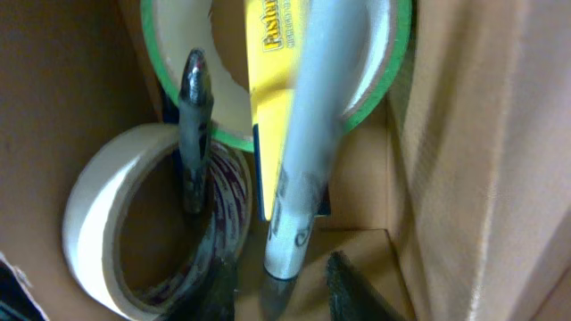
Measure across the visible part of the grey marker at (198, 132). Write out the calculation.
Actual span ≈ 1.2 cm
Opposite edges: (179, 132), (210, 132)
Span in the image = 210 - 179 = 31 px
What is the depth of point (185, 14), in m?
0.111
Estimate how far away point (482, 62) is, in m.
0.064
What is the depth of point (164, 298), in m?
0.134
